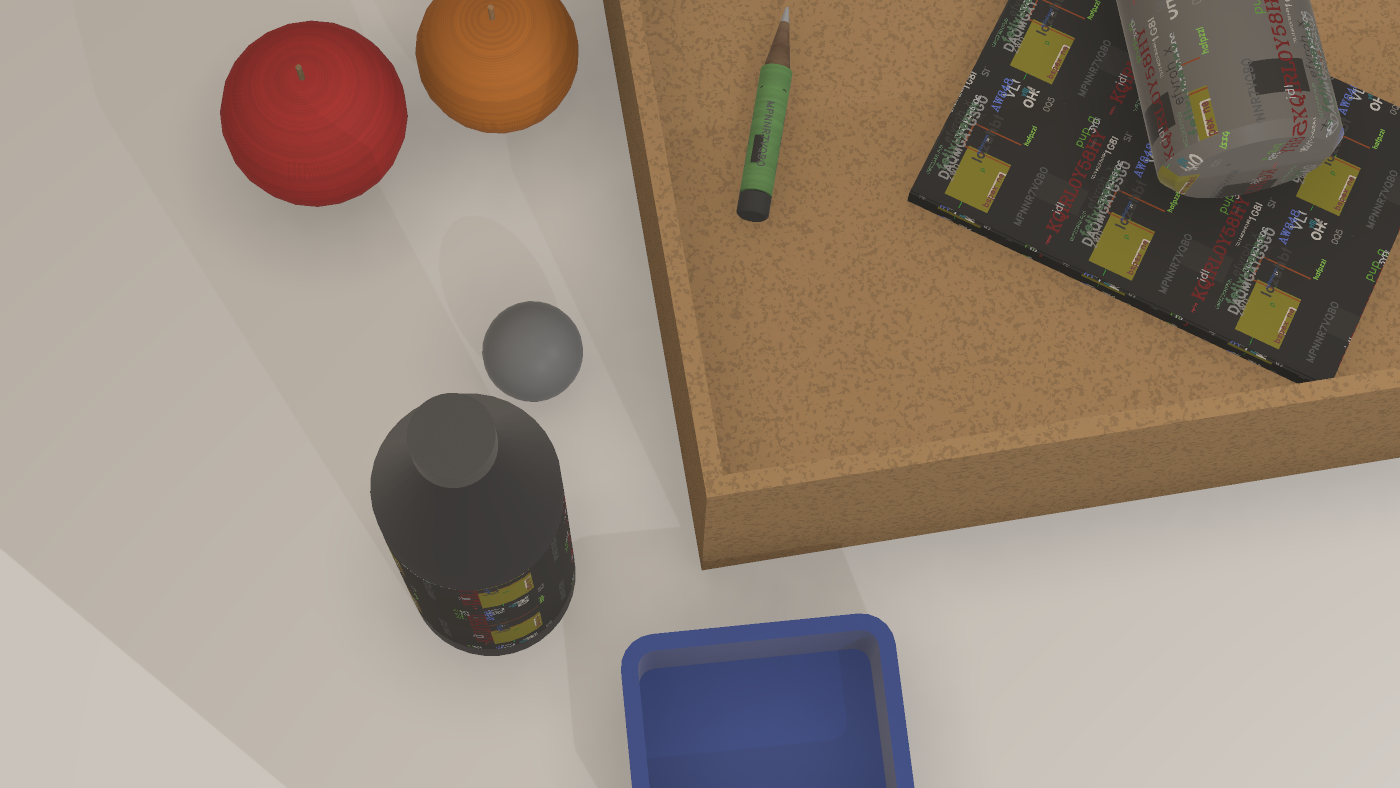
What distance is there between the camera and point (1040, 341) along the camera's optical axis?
3.369 feet

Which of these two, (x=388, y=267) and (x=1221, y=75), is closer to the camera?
(x=1221, y=75)

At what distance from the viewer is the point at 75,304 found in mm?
1028

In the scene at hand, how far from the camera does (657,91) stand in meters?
1.060

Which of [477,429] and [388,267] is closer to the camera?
[477,429]

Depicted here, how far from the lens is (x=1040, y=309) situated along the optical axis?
1.031 meters

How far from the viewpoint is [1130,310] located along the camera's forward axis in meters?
1.032

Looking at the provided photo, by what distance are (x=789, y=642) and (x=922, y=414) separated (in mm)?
124

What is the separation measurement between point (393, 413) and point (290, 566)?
7.9 cm

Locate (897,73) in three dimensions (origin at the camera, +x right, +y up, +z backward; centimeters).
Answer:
(8.9, 14.5, -106.4)

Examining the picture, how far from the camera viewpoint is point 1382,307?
103.4cm

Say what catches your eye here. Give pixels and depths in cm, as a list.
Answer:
- ball (532,351): 98.1 cm
- bottle (476,521): 82.6 cm

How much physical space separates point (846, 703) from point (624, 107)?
27.6 cm

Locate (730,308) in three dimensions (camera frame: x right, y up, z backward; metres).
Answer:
(0.013, 0.037, -1.029)

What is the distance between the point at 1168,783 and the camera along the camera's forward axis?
97.3 centimetres

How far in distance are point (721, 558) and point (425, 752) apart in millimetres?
146

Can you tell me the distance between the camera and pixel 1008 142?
104.4 centimetres

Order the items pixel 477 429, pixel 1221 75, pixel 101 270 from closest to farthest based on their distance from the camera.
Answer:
pixel 477 429 → pixel 1221 75 → pixel 101 270
